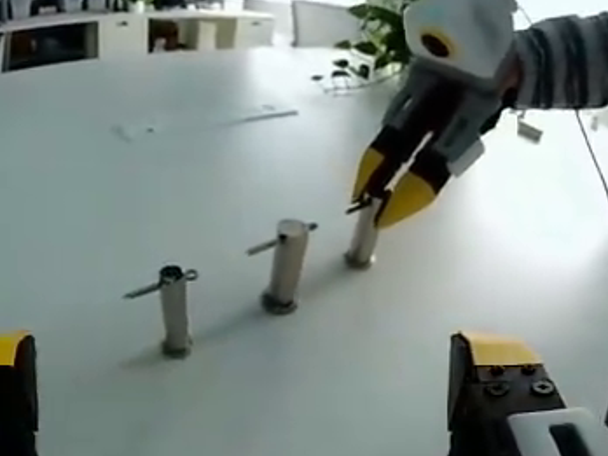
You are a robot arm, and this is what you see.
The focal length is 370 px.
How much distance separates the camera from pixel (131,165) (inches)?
14.7 inches.
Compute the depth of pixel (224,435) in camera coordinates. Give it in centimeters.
16.8 centimeters.
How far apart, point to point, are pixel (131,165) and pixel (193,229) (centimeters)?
13.8 centimeters.
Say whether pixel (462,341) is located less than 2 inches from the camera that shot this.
Nope.
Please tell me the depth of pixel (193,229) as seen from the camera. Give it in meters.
0.304 meters.
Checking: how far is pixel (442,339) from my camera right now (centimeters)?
24.9 centimeters.
